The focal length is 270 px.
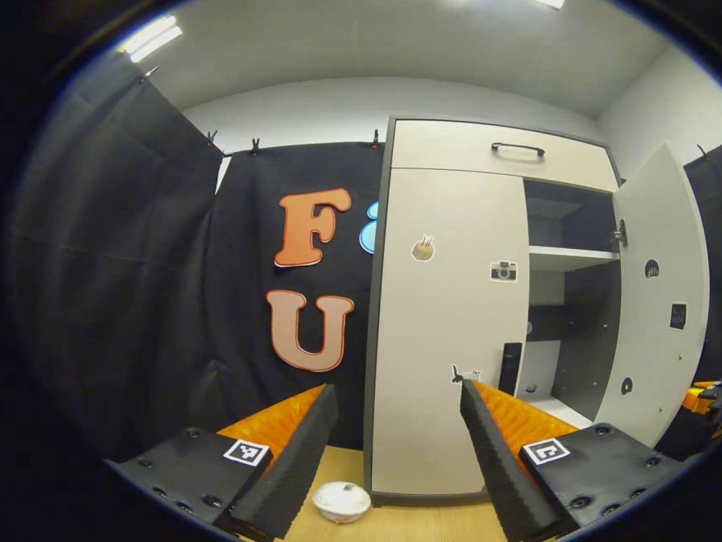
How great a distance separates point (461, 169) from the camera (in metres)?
0.44

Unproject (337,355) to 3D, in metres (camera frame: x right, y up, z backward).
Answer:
(-0.088, -0.336, -0.875)

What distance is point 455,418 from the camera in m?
0.38

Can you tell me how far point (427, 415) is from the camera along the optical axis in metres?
0.39

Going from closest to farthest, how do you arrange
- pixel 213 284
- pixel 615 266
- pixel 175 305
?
pixel 615 266 < pixel 175 305 < pixel 213 284

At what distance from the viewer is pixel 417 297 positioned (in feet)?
1.38

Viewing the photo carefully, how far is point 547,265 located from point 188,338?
3.666 feet

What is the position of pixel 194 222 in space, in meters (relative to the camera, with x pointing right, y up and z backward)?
(-0.628, 0.198, -0.825)

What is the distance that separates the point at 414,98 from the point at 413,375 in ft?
7.41

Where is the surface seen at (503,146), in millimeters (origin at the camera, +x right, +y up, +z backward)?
(287, 296, -429)

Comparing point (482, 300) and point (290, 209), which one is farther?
point (290, 209)

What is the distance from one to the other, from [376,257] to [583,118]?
2.78m

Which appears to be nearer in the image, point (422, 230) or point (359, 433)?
point (422, 230)

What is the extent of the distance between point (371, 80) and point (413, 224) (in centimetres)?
228.0

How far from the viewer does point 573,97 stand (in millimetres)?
1244

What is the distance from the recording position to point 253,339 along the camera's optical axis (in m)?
0.94

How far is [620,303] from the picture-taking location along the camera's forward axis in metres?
0.33

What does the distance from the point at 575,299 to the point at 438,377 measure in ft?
1.55

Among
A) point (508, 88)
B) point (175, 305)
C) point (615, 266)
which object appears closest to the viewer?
point (615, 266)

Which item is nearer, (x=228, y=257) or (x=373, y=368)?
(x=373, y=368)

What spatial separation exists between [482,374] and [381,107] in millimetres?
2176

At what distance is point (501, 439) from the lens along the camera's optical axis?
0.241 feet

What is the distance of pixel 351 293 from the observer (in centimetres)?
89.7
